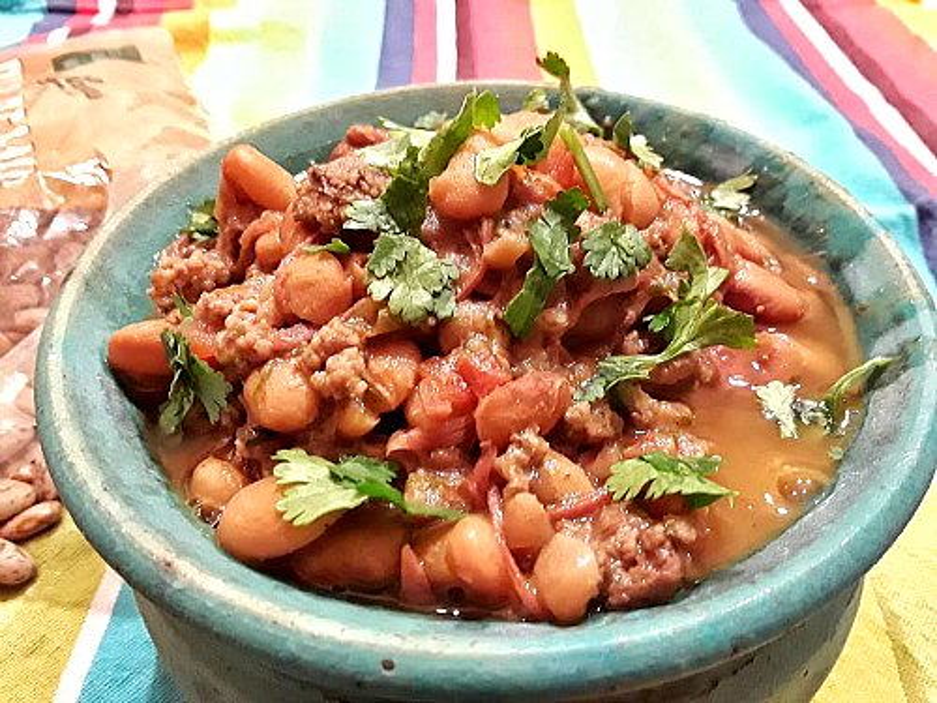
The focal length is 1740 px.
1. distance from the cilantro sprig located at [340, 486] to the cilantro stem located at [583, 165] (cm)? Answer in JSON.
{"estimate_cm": 6.5}
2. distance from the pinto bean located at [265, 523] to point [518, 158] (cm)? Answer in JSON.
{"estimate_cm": 6.9}
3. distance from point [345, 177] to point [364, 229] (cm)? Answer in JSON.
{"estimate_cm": 0.9}
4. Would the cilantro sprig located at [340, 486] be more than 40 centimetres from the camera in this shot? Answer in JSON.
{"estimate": false}
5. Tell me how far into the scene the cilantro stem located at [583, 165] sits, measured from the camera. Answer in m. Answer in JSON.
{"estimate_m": 0.268}
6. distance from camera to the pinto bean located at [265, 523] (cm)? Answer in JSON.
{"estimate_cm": 24.1}
